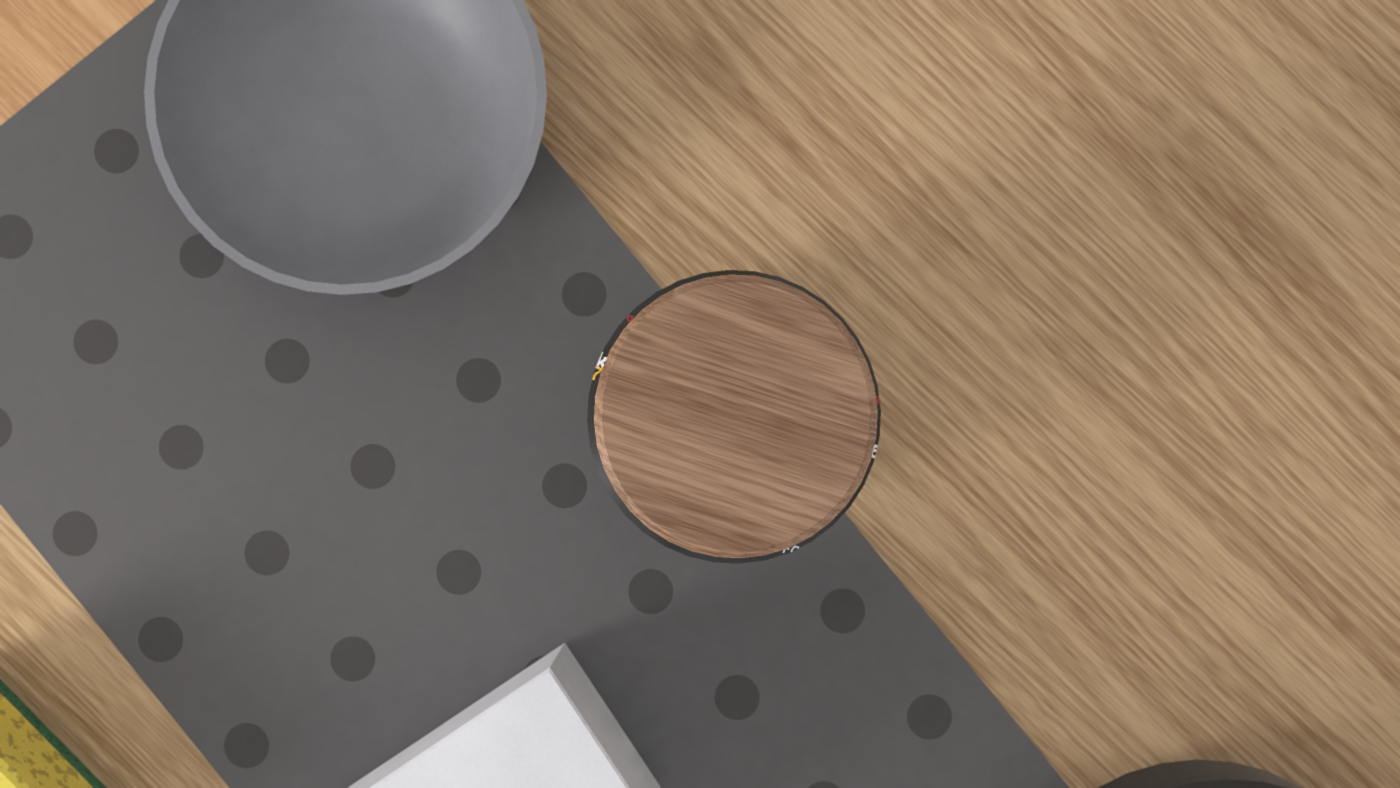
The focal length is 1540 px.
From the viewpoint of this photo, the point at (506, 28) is 18.6 in away.
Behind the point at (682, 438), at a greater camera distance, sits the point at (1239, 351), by 5.2 in.
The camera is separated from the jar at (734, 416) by 14.2 in.
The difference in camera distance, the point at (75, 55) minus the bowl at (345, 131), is 30.8 in.
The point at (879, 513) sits 19.4 in from the camera.
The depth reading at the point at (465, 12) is 18.9 in.
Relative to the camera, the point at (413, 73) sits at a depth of 19.3 in.
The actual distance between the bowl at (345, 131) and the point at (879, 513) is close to 8.2 in.
